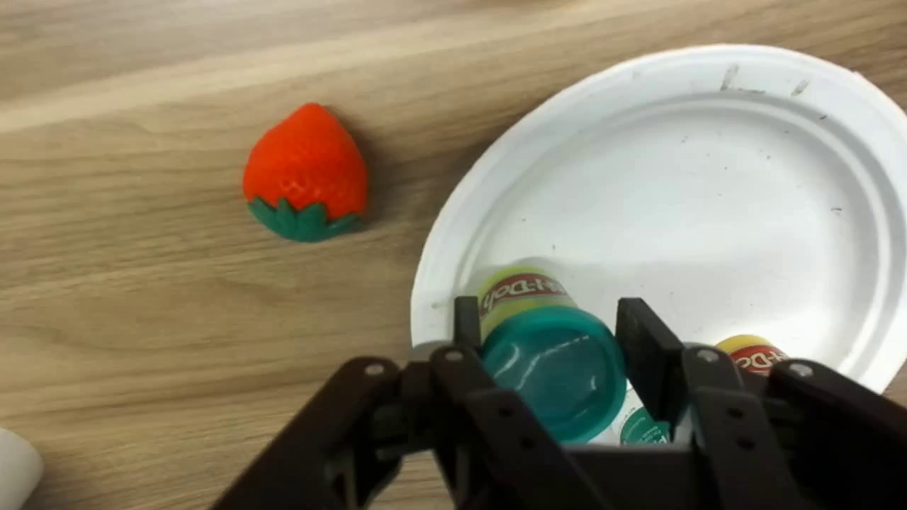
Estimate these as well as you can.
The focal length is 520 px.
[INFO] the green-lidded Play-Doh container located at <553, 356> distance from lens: 15.8 cm
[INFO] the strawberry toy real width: 4.2 cm
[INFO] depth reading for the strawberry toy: 16.8 cm
